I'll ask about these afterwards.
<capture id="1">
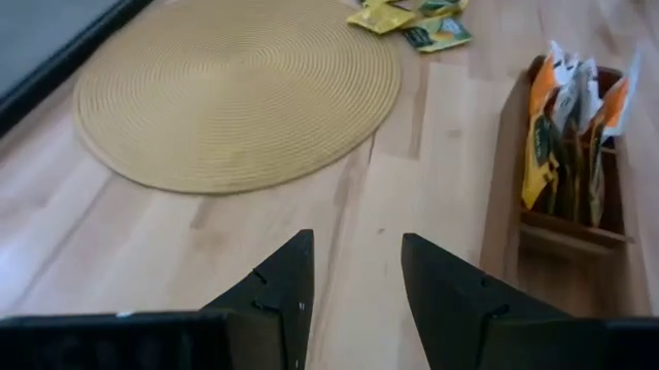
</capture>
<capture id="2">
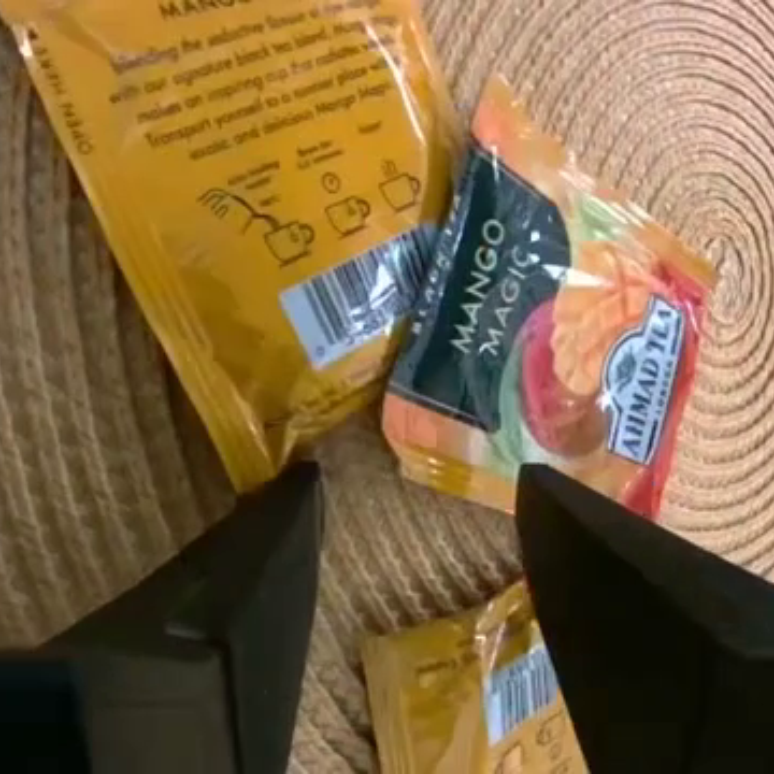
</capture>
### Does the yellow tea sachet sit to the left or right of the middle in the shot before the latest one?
right

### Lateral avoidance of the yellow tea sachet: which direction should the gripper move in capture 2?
right

